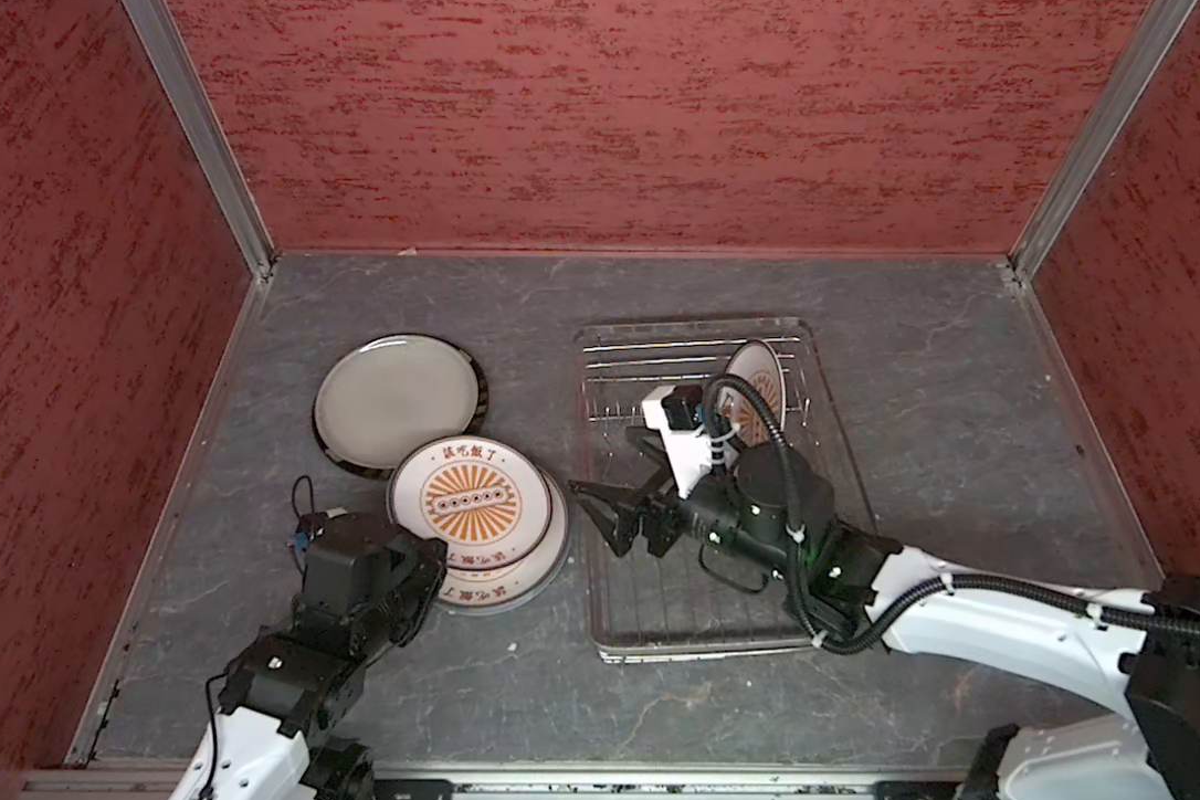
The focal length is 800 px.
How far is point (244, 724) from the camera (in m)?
0.547
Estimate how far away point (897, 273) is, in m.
1.243
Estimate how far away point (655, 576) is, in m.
0.918
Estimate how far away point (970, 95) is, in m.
1.066
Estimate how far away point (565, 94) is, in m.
1.054
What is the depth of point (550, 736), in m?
0.808
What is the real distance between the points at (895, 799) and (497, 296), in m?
0.799
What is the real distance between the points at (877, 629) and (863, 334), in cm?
65.4
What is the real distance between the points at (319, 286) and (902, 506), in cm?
87.5
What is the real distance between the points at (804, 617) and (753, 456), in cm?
12.7
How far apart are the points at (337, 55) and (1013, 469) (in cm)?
100.9
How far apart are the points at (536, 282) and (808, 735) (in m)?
0.708
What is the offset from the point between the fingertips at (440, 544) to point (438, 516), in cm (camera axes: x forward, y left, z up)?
2.2, 0.7, 2.4
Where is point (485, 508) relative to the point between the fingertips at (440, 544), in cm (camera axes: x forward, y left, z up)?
4.9, -4.0, 2.6
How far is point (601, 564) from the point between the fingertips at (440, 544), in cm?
18.4
